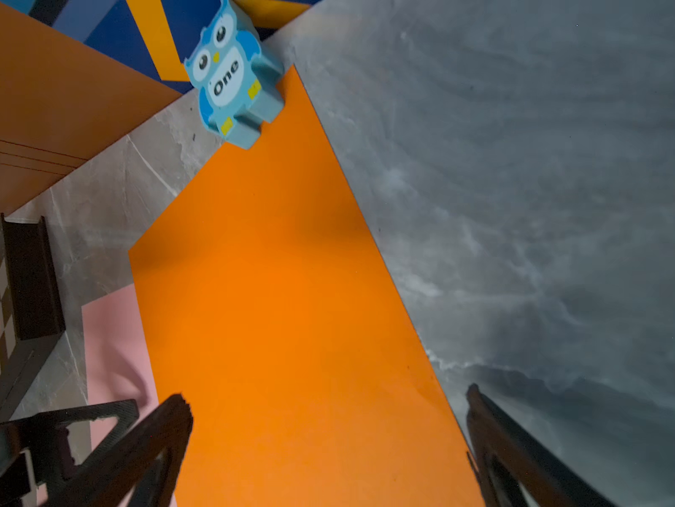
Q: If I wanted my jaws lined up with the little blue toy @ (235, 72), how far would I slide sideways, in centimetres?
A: Maybe 5.2 cm left.
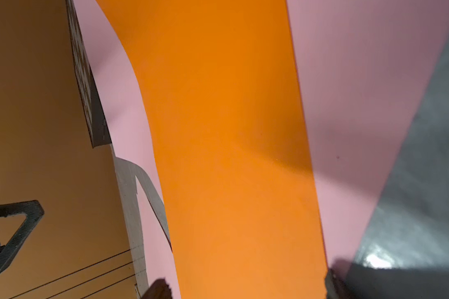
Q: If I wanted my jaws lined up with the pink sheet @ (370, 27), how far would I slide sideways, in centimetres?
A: Maybe 3.0 cm right.
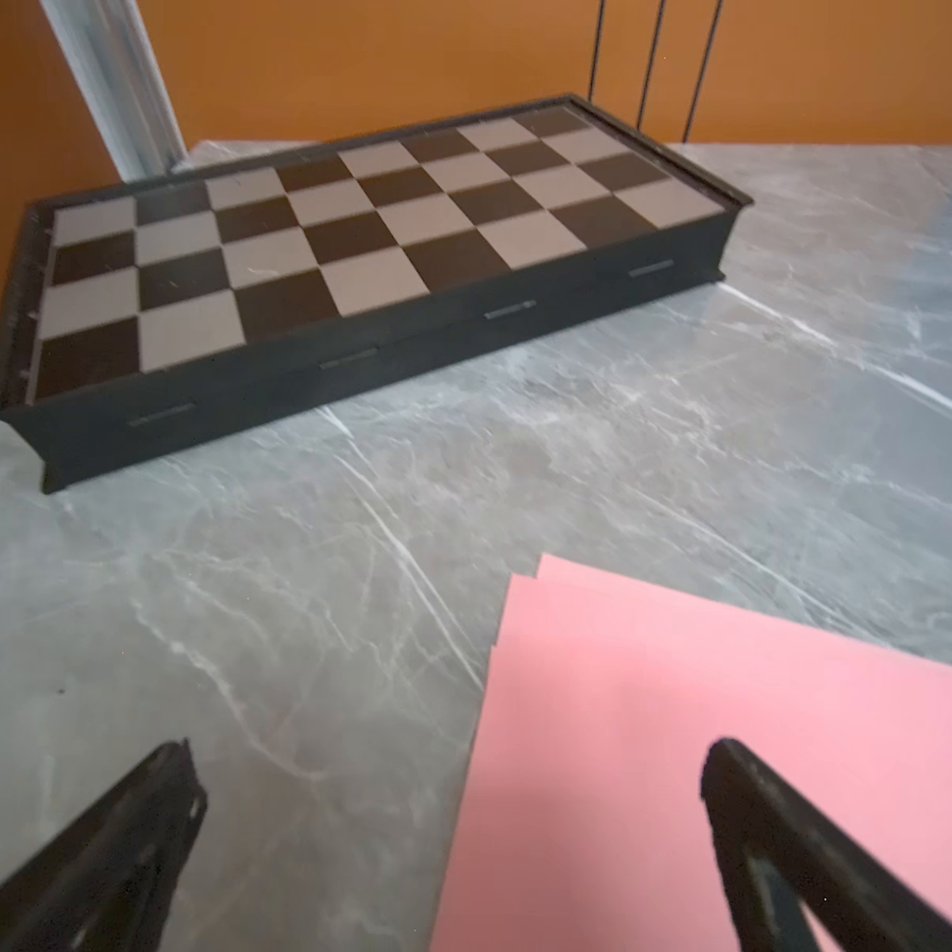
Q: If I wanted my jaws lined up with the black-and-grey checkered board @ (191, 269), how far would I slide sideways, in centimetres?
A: Maybe 10.9 cm left.
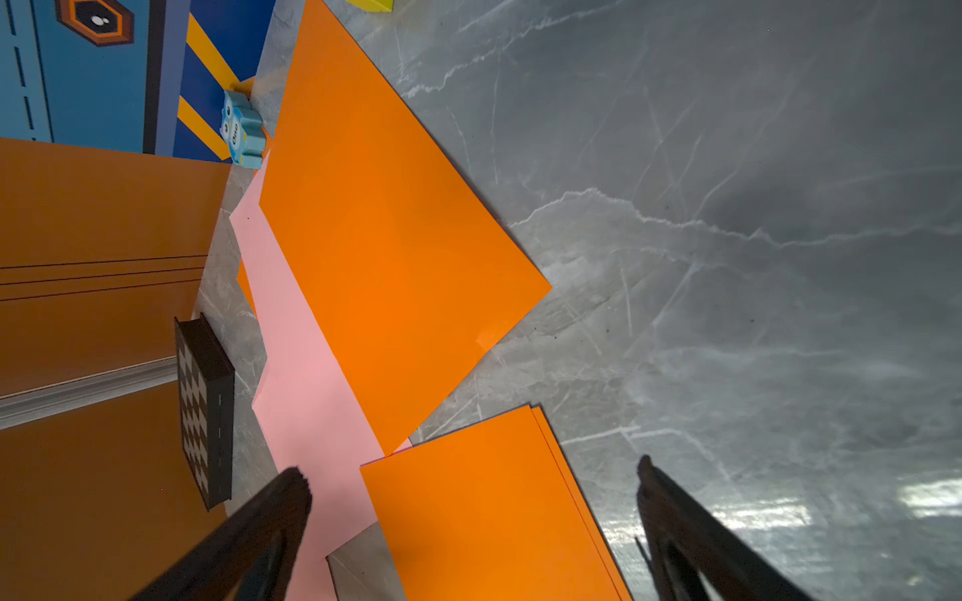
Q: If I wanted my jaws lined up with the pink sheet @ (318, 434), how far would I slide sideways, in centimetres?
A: Maybe 16.8 cm left.
